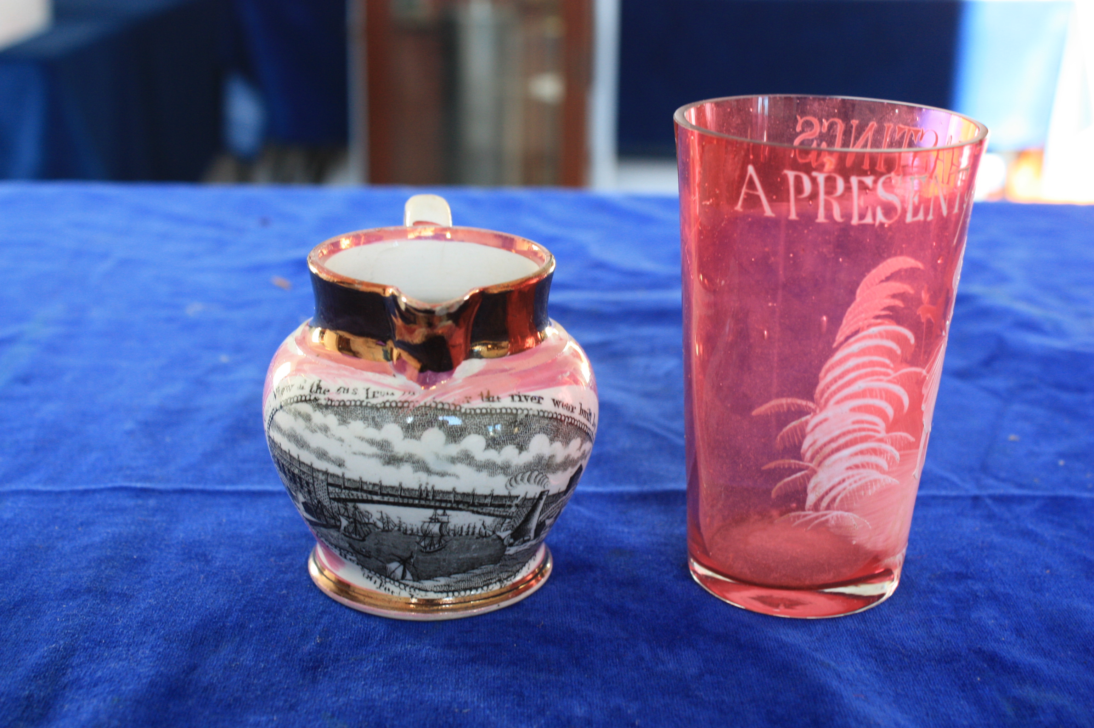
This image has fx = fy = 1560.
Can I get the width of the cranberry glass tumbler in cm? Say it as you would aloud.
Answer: Six centimetres.
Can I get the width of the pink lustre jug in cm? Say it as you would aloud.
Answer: Seven centimetres.
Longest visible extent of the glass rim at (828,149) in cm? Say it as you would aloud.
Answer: Seven centimetres.
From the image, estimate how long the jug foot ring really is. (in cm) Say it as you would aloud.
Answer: Five centimetres.
